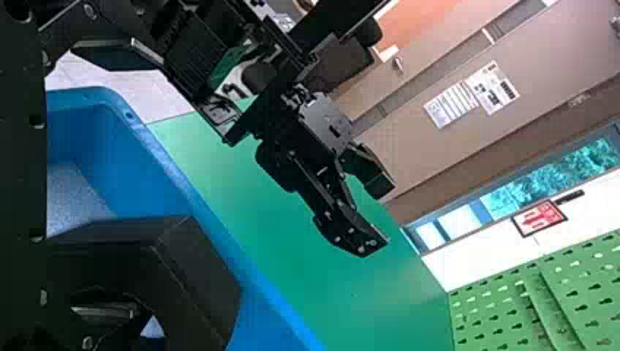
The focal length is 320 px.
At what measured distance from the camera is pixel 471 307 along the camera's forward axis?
0.959 meters

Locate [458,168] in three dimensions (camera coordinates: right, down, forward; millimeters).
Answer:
(1054, -68, 2258)

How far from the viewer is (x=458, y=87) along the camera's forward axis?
6.984 ft

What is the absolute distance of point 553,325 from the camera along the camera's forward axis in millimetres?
751

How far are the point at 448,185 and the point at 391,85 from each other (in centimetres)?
84.0

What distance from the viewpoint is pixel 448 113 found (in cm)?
217.2

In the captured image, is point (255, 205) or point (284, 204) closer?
point (255, 205)

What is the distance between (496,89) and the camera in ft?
6.753

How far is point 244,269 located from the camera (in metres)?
0.307

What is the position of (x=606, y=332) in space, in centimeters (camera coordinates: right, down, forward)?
(63.2, 33.1, 67.2)

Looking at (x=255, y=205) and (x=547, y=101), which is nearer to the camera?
(x=255, y=205)

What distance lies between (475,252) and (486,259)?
7.6 centimetres

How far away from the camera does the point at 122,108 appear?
30.3 cm

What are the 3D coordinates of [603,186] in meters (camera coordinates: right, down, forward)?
(1.085, 0.030, 1.161)

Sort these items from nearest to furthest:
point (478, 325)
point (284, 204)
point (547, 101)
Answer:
point (284, 204), point (478, 325), point (547, 101)

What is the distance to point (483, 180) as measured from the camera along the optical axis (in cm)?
222.6

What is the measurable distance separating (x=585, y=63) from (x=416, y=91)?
0.981 meters

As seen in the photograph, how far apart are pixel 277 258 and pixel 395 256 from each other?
20.53 inches

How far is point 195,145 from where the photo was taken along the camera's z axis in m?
0.527

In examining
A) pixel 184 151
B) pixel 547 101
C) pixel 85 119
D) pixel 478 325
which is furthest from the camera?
pixel 547 101

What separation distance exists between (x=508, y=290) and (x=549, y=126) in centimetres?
161.8

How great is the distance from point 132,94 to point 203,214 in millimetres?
1446
